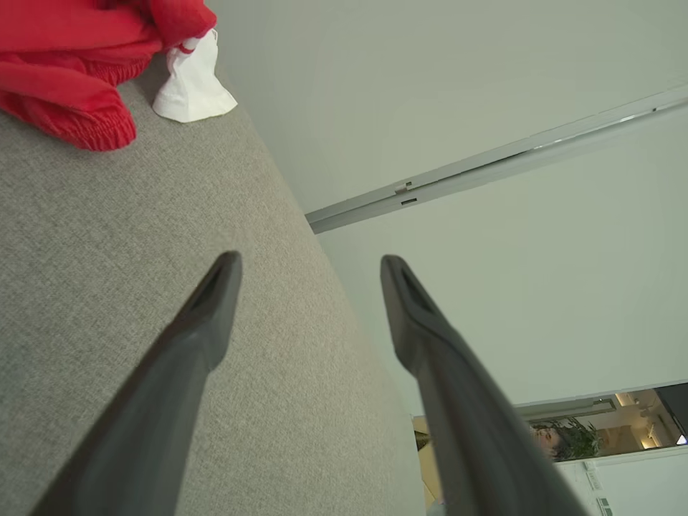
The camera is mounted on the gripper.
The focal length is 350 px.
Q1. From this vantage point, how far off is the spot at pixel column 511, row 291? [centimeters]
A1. Close to 93.6 centimeters.

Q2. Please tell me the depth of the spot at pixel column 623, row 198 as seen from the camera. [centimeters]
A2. That's 75.1 centimeters.

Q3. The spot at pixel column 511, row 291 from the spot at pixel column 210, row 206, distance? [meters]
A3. Close to 0.874 meters.

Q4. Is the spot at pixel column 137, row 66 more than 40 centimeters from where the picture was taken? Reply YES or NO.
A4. NO.

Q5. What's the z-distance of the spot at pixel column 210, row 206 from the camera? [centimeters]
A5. 23.9 centimeters.

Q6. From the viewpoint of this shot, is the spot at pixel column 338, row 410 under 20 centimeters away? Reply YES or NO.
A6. NO.

